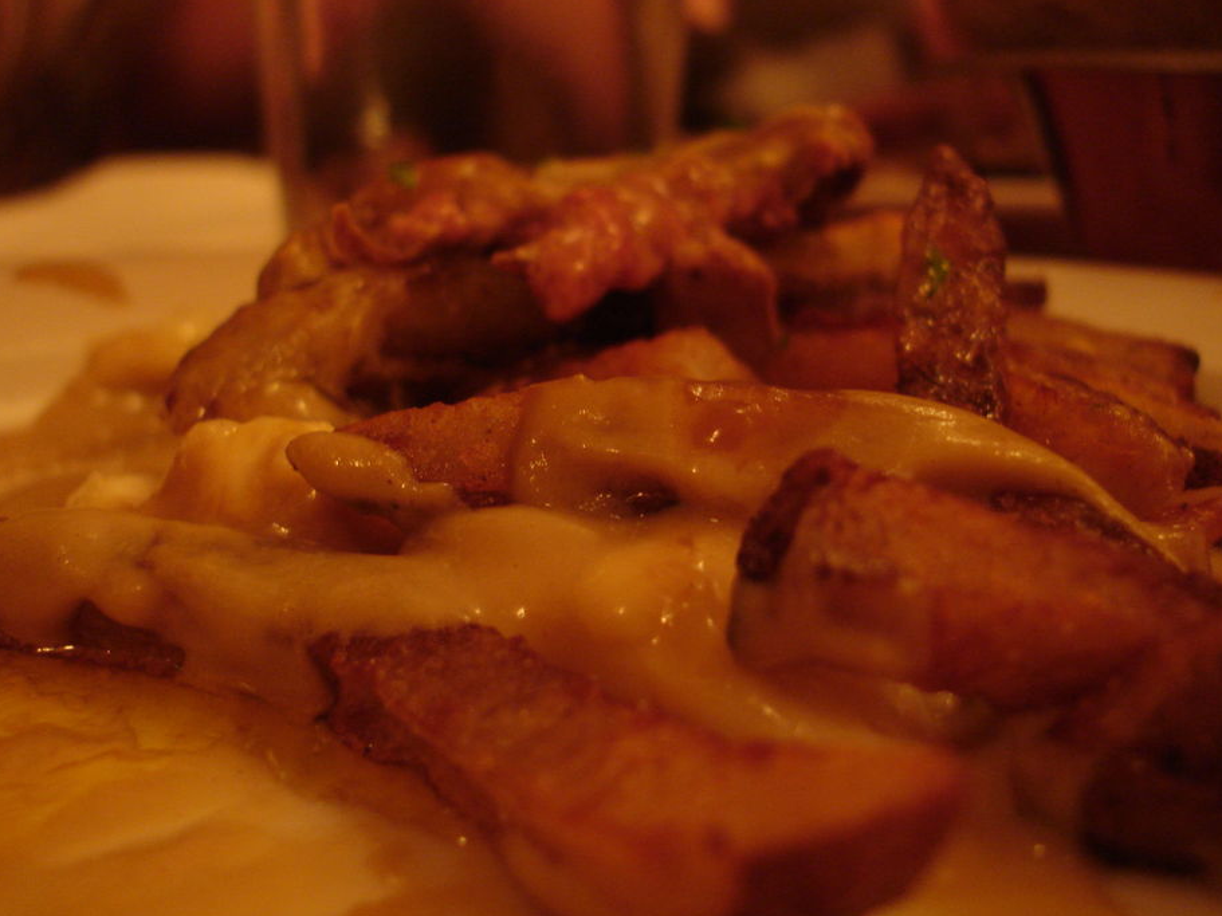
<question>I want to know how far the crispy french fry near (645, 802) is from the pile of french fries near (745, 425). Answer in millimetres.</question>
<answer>50 mm</answer>
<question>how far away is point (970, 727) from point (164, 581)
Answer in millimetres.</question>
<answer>85 mm</answer>
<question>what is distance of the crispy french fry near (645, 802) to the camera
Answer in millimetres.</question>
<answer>153 mm</answer>
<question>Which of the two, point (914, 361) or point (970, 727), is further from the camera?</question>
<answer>Point (914, 361)</answer>
